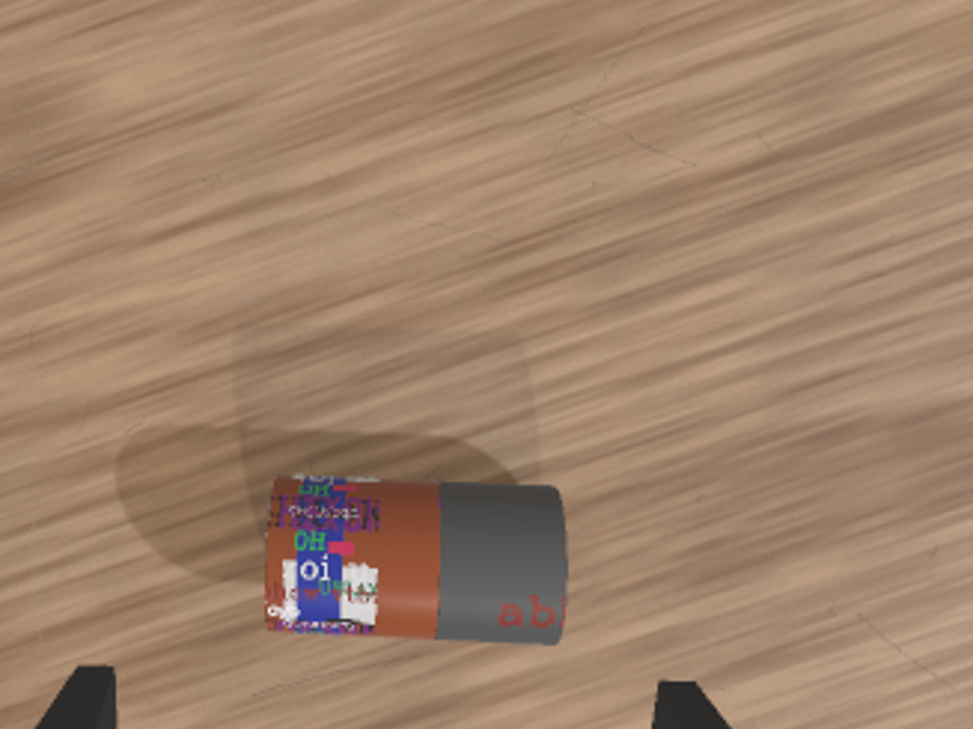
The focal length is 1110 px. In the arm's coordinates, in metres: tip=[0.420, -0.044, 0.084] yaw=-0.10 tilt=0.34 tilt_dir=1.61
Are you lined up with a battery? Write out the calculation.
Battery: pixel (415, 560)
Where the gripper would land: (384, 539)
Offset right in the image ~ 0.006 m
Offset up in the image ~ -0.004 m
Image right, in the arm's axes = (cos(yaw), sin(yaw)) = (cos(-0.10), sin(-0.10)) = (0.995, -0.100)
Image up, in the arm's axes = (-sin(yaw), cos(yaw)) = (0.100, 0.995)
Move = offset right * image right + offset up * image up = 0.006 * (0.995, -0.100) + (-0.004) * (0.100, 0.995) = (0.006, -0.005) m
New position = tip + move = (0.420, -0.044) + (0.006, -0.005) = (0.426, -0.049) m
Distance to move = sqrt(0.006**2 + (-0.005)**2) = 0.008 m
Lined up (within 0.02 m)? 0.008 < 0.02, so yes
